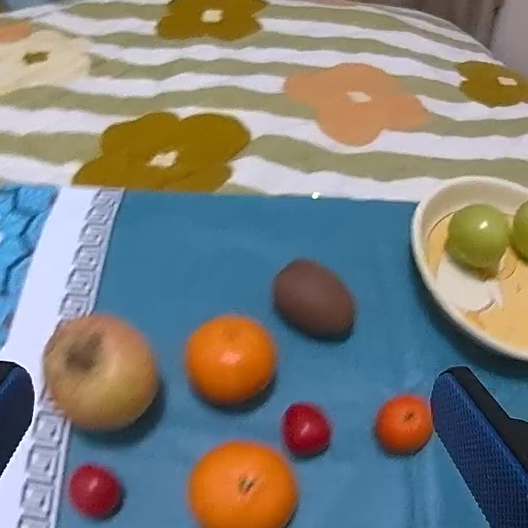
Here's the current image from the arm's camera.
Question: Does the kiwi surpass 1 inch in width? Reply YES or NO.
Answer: YES

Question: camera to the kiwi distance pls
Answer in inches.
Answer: 12.7 inches

